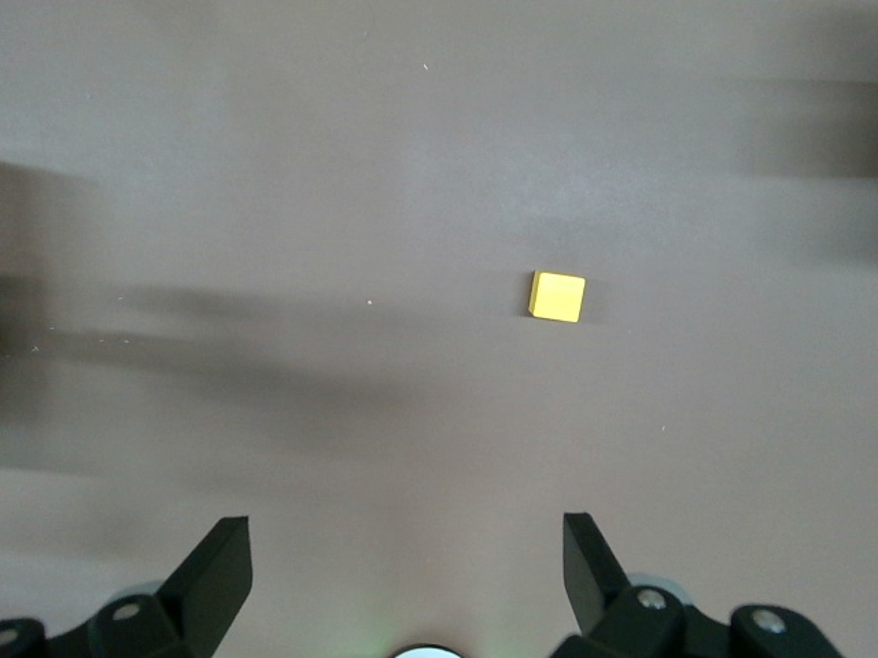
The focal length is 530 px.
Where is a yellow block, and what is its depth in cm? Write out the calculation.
Location: (559, 295)
Opposite edges: (553, 319), (559, 273)
Span in the image = √((559 − 553)² + (319 − 273)²) = 46 px
Physical span ≈ 5.1 cm
Distance = focal length × physical span / span in the image = 530 × 5.1 / 46 = 58.8 cm
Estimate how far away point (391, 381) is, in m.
0.660
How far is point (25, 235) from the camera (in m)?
0.651
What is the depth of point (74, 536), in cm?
72.0
